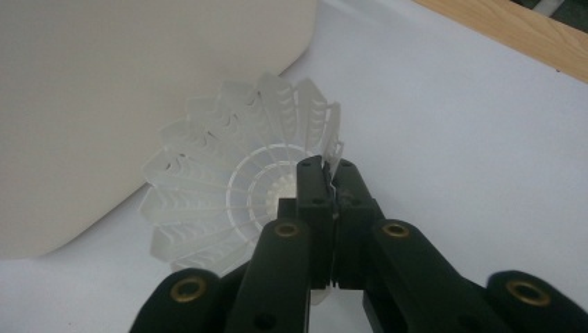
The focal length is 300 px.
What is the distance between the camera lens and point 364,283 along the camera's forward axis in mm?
77

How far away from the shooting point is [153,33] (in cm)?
11.4

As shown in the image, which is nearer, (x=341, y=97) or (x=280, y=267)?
(x=280, y=267)

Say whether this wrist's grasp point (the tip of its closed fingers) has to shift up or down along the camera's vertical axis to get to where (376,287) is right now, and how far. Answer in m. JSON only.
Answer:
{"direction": "down", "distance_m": 0.022}

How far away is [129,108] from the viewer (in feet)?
0.426

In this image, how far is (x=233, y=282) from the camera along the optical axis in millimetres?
65

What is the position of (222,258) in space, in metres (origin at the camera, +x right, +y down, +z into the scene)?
(-0.035, 0.045, 0.148)

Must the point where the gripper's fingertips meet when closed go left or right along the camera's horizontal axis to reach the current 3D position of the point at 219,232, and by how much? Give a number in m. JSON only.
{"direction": "left", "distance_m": 0.045}

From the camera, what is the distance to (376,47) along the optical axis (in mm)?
244

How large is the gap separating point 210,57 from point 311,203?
0.334 feet

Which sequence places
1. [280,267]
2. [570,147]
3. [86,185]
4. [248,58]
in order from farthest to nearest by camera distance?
1. [570,147]
2. [248,58]
3. [86,185]
4. [280,267]

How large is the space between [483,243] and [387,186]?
0.061 meters

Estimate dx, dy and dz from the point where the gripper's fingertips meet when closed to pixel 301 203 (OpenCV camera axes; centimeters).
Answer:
(-0.7, 0.3, -3.2)

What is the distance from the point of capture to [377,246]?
67mm

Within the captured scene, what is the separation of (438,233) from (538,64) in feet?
0.572

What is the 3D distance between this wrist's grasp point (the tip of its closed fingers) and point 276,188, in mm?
53

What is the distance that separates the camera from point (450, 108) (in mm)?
215

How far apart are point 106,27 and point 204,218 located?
86 mm

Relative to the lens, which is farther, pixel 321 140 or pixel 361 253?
pixel 321 140

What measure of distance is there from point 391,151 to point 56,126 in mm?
176

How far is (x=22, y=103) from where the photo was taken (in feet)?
0.317

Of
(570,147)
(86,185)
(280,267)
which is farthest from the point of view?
(570,147)

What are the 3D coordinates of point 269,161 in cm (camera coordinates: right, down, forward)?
(-1.3, -0.2, 16.0)

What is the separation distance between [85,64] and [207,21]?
53 millimetres

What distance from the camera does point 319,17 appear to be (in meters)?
0.261

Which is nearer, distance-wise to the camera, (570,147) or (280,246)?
(280,246)

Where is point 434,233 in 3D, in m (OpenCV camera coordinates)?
(0.081, 0.039, 0.173)
